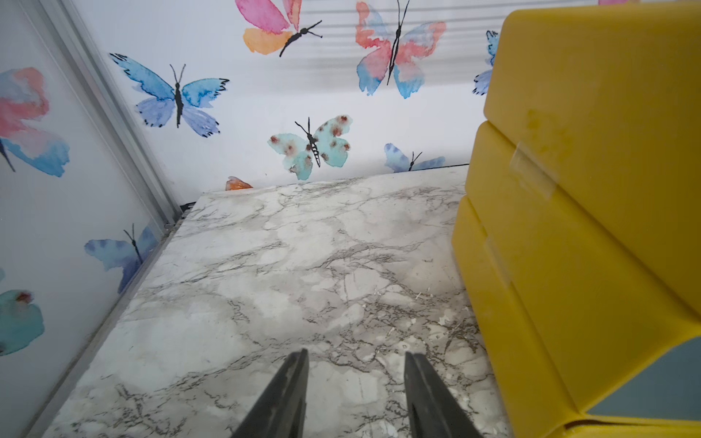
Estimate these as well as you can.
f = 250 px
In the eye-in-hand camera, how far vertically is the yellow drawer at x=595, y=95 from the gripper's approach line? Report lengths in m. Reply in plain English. In the wrist view, the vertical jog that puts the tool tip in line with the yellow drawer at x=595, y=95 is 0.087 metres up.
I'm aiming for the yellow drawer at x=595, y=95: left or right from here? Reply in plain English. To reach the yellow drawer at x=595, y=95, the hand has to go right.
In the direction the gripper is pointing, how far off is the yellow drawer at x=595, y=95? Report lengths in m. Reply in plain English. Along where the gripper points, the separation between its tips and the yellow drawer at x=595, y=95 is 0.060 metres.
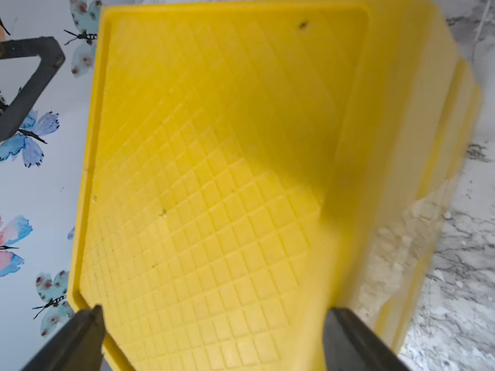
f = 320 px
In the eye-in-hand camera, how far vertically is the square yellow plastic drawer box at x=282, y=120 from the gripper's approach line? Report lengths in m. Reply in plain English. In the wrist view, the vertical jog that puts the tool tip in line with the square yellow plastic drawer box is 0.046 metres up.
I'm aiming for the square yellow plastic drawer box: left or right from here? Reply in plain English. To reach the square yellow plastic drawer box, the hand has to go right.
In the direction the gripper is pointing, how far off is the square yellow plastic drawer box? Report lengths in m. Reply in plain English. Along where the gripper points, the separation between its tips and the square yellow plastic drawer box is 0.043 metres.
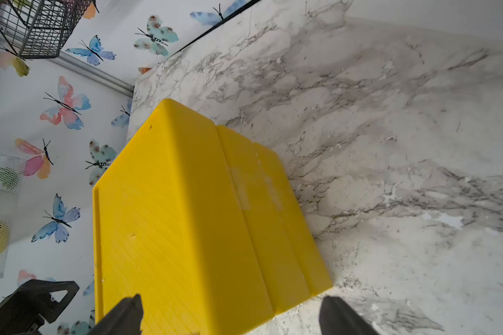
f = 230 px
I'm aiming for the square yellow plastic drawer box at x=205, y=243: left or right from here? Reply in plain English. To reach the square yellow plastic drawer box, the hand has to go left.
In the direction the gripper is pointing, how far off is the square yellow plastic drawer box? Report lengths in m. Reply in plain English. Along where the gripper points, the separation between its tips and the square yellow plastic drawer box is 0.077 metres.
